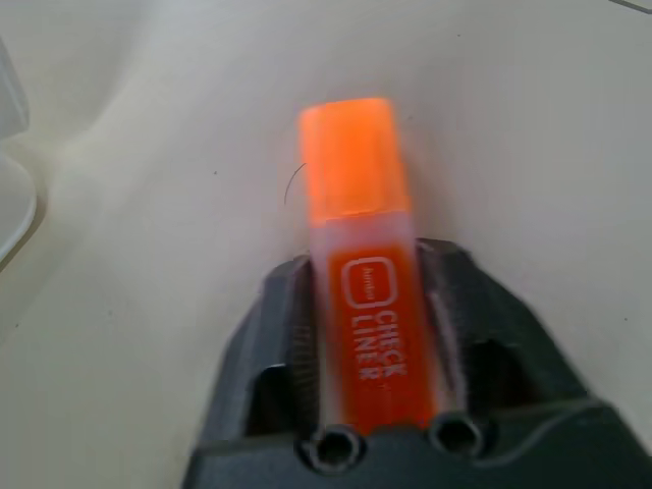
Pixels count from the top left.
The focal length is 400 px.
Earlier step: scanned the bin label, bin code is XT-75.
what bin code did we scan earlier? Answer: XT-75
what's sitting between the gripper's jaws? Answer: An orange highlighter is between the two dark jaws.
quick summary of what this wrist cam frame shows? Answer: A dark gripper has an orange Check Liner highlighter between its jaws over a pale, plain surface, with part of a white object at the left edge.
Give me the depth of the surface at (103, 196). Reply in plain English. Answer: Close to 4.5 inches.
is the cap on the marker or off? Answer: The cap is on.
